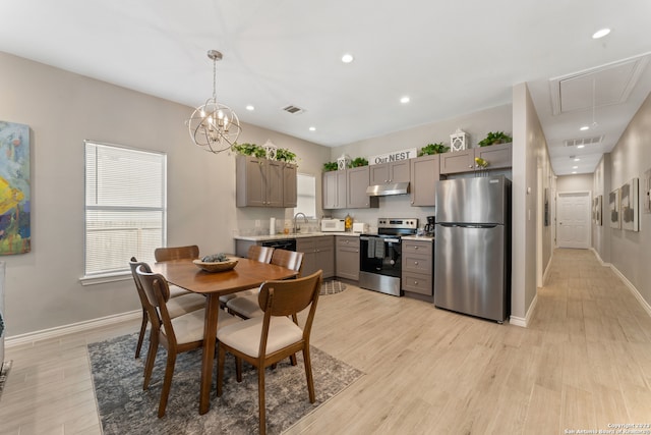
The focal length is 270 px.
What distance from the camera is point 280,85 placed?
3.27 m

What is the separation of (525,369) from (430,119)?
3.59 metres

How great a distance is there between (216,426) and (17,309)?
8.63ft

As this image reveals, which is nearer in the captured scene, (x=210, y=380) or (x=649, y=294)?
(x=210, y=380)

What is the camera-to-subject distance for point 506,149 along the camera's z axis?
352 centimetres

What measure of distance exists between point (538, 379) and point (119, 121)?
16.1 feet

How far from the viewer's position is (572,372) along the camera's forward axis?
215 centimetres

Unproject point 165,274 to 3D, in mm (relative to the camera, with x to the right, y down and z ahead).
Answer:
(-1282, 456, 2154)

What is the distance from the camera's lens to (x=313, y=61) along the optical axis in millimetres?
2770

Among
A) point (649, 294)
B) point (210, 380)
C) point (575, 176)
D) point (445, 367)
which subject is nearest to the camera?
point (210, 380)

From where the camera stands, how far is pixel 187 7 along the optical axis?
6.75 ft

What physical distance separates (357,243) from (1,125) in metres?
4.42

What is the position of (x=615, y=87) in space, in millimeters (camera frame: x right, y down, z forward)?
(3412, -1530, 3162)

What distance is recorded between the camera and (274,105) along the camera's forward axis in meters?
3.84

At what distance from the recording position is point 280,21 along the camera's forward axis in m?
2.21

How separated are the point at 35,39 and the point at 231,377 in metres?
3.44

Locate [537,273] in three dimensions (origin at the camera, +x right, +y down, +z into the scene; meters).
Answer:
(3.52, 0.93, 4.46)

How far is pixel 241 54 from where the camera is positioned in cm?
265

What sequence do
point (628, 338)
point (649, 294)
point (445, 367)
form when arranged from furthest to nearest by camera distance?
point (649, 294) > point (628, 338) > point (445, 367)

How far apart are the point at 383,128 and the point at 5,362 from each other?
544 cm

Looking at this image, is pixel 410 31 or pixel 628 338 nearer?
pixel 410 31

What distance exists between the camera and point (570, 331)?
291 cm

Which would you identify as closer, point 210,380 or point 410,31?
point 210,380
